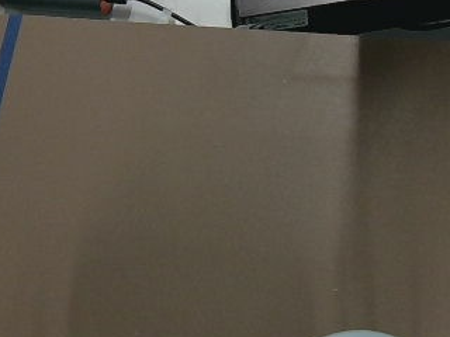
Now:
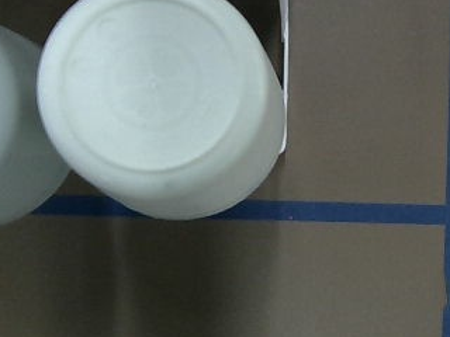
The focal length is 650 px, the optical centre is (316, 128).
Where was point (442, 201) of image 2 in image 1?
out of view
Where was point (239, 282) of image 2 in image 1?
out of view
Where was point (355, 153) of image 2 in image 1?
out of view
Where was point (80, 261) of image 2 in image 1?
out of view
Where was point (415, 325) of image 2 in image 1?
out of view
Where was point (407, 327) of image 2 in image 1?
out of view
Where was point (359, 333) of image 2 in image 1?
out of view
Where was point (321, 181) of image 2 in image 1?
out of view
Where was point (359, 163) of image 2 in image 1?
out of view
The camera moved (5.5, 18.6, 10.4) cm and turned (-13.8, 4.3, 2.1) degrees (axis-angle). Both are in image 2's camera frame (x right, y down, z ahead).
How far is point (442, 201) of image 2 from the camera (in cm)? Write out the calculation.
In image 1: out of view, so can't triangulate
Depth by eye: about 32.4 cm
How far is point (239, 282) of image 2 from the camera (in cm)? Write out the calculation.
In image 1: out of view, so can't triangulate
Depth by eye: about 31.8 cm
